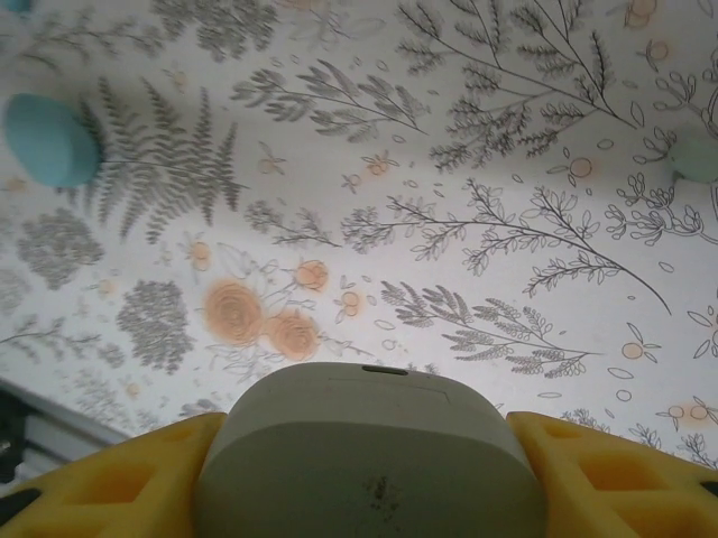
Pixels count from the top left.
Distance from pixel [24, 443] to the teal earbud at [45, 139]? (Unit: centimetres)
23.9 centimeters
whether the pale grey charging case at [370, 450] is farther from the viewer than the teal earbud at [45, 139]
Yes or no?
No
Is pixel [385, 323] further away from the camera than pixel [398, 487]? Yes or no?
Yes
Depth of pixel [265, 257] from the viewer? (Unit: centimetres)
25.2 centimeters
